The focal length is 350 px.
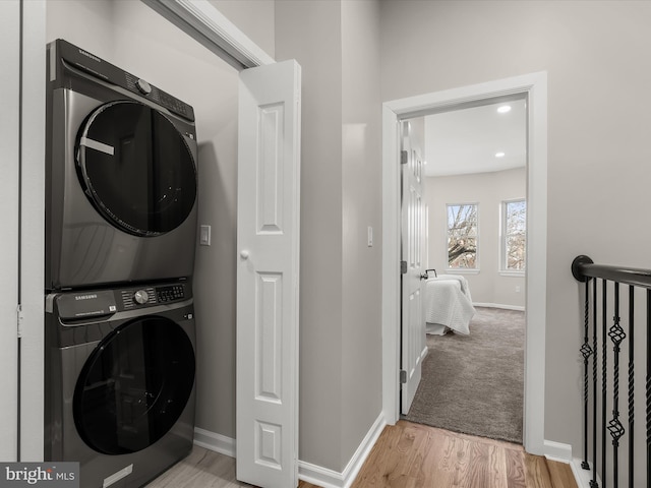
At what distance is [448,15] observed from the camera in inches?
83.6

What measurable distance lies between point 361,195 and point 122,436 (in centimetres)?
161

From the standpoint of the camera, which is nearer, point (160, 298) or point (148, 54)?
point (160, 298)

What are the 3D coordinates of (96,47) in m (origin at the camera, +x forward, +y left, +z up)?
(2.20, 1.46, 1.25)

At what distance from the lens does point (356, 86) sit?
73.0 inches

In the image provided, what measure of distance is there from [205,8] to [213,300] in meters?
1.43

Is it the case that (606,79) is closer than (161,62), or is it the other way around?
(606,79)

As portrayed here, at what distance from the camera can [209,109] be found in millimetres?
2059

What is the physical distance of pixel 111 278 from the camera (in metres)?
1.48

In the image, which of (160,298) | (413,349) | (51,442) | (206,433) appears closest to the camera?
(51,442)

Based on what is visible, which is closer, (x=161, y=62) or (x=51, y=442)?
(x=51, y=442)

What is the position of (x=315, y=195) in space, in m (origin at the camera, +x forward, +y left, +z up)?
(1.71, 0.05, 0.24)

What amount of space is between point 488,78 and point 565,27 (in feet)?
1.37

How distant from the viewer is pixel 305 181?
5.71 ft

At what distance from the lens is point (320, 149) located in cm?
171

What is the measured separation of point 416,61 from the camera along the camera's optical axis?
220 cm

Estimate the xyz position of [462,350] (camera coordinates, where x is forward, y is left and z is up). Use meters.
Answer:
(3.94, -1.56, -1.21)

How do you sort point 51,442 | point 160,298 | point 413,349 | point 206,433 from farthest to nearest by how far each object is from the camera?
point 413,349
point 206,433
point 160,298
point 51,442

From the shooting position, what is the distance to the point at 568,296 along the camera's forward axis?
1854 millimetres

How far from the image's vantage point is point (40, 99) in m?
0.84

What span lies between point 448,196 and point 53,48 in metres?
7.35

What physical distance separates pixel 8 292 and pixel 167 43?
6.31 ft

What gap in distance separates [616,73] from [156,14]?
104 inches
